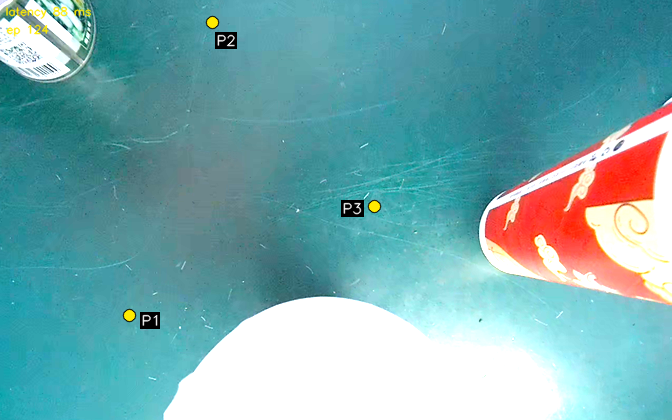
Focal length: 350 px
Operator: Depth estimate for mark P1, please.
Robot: approx. 251mm
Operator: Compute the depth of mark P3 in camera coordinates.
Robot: approx. 266mm
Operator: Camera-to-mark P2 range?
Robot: approx. 274mm
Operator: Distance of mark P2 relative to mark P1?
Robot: approx. 210mm
